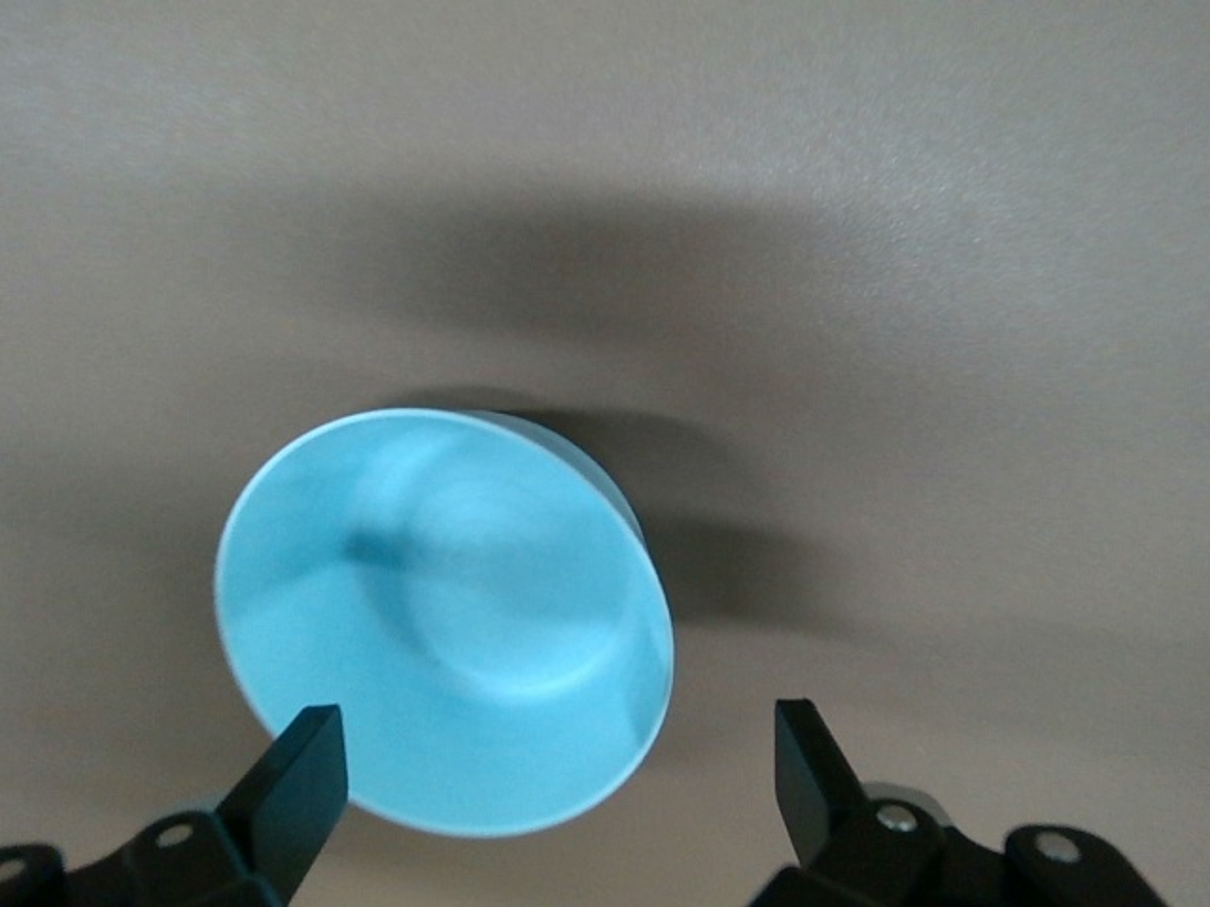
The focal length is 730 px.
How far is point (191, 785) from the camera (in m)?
0.281
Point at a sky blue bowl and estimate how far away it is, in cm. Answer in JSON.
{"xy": [435, 571], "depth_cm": 23.3}
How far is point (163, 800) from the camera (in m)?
0.289
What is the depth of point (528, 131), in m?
0.195
